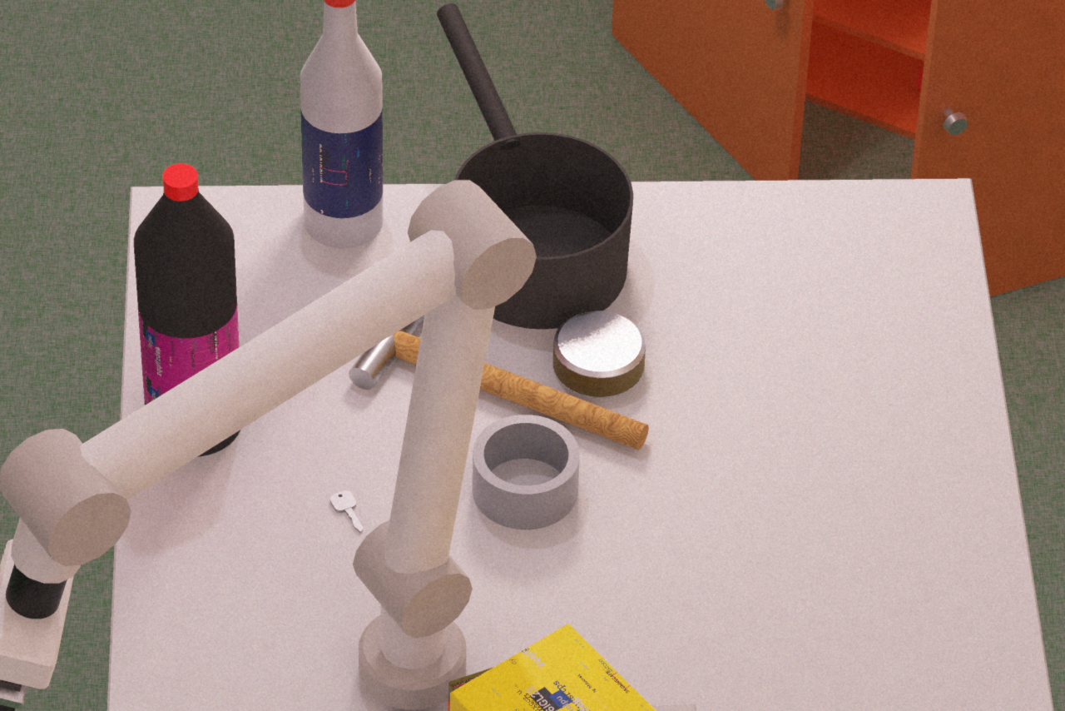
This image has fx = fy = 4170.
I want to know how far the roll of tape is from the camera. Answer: 3.77 meters
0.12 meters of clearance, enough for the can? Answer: Yep
